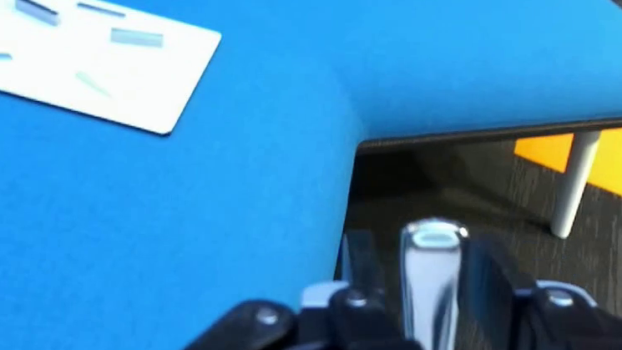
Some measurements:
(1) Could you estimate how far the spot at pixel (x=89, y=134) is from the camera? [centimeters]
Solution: Looks like 59 cm.
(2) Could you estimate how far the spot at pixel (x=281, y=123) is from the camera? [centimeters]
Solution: Looks like 66 cm.
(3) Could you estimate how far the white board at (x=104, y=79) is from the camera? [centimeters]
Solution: Looks like 63 cm.
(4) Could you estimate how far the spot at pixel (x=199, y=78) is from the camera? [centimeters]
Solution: Looks like 67 cm.
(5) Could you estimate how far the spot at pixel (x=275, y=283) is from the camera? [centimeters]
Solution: Looks like 55 cm.
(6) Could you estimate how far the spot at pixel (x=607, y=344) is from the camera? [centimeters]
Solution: Looks like 10 cm.
